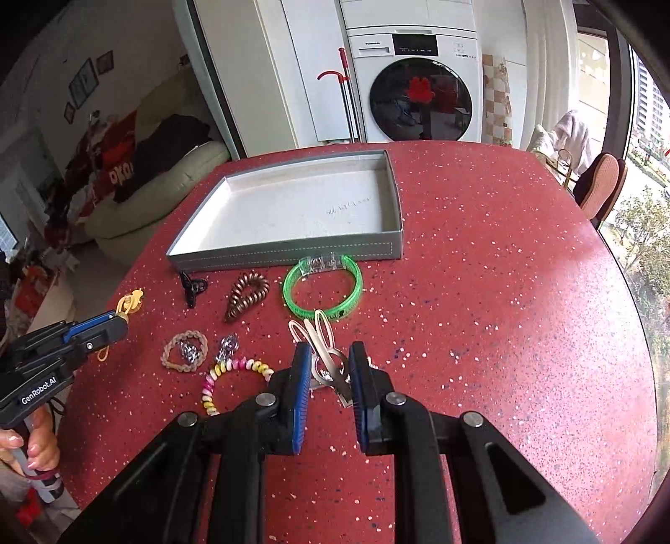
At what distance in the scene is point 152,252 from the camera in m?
0.39

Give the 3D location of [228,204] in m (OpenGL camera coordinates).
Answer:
(-0.172, 0.141, -0.406)

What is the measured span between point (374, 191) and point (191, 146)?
117.9cm

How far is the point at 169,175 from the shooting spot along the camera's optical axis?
866mm

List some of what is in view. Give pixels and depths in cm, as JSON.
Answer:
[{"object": "worktop", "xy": [482, 293], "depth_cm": 20.7}, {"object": "rabbit-shaped clip", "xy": [325, 357], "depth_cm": 12.9}]

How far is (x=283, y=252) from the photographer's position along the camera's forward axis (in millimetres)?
261

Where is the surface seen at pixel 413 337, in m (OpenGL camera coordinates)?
(0.069, -0.042, -0.198)

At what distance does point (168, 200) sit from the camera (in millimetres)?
878

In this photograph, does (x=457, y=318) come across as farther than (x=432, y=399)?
Yes

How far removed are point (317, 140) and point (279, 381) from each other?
1419 millimetres

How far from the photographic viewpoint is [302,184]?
1.281 ft

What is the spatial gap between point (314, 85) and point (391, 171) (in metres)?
1.08

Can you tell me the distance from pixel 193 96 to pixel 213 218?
133.6 centimetres

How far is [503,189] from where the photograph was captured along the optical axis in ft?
0.99

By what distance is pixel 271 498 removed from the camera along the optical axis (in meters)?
0.14

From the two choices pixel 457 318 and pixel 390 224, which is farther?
pixel 390 224

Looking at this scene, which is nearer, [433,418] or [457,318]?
[433,418]

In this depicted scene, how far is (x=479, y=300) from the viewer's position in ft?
0.67
